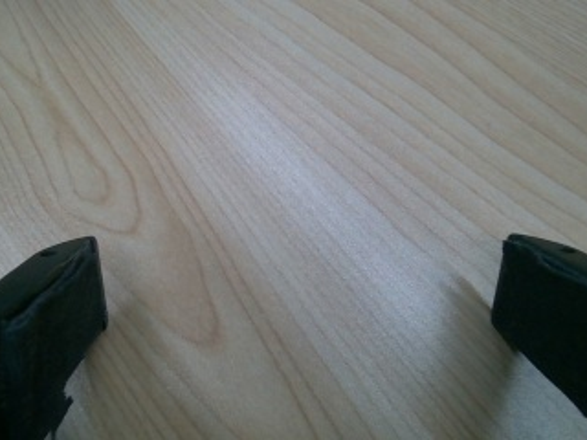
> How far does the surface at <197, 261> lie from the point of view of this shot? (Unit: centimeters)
10.0 cm
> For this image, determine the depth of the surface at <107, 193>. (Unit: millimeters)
107 mm
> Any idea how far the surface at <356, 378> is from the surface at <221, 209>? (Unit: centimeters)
5.4 cm
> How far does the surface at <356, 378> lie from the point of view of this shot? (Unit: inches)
3.6 in
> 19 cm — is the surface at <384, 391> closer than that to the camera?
yes
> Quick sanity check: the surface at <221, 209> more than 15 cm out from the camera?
no
